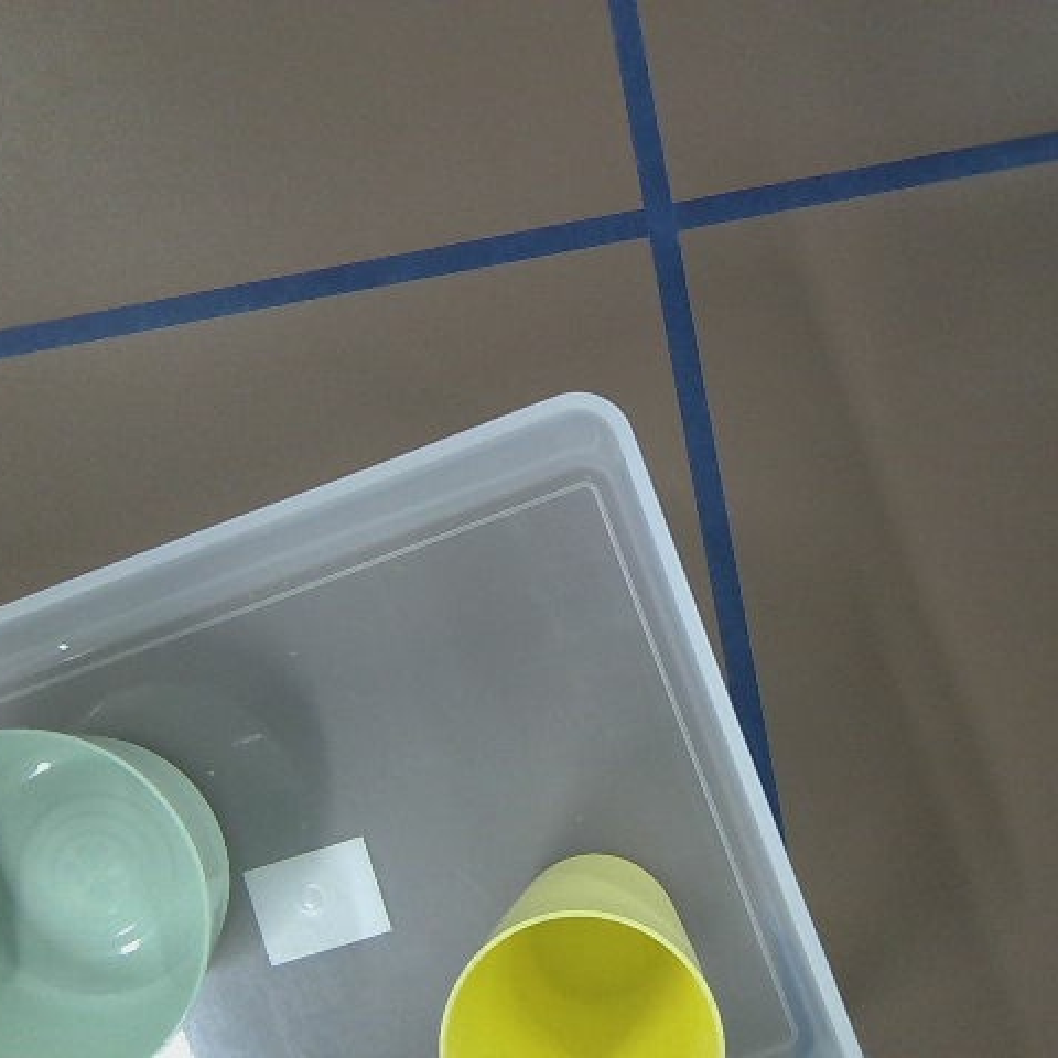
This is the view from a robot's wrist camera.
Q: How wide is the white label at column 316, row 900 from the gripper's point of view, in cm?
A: 4.5 cm
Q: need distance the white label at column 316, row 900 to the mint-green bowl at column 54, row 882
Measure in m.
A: 0.092 m
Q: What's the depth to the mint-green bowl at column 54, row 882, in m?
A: 0.361 m
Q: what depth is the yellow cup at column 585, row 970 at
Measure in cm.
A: 35.1 cm
